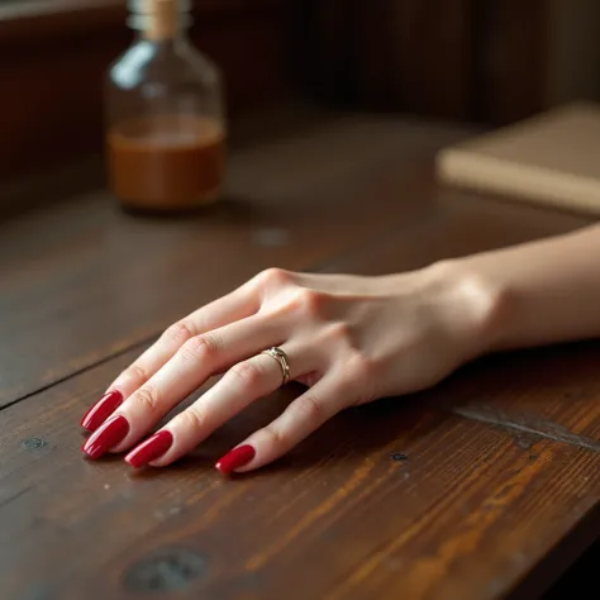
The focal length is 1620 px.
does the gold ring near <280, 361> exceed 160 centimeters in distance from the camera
No
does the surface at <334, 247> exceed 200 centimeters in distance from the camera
No
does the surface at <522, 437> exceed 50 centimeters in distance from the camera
Yes
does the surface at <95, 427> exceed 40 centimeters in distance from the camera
Yes
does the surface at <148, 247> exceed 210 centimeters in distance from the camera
No
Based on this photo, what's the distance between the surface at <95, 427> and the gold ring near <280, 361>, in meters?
0.085 meters
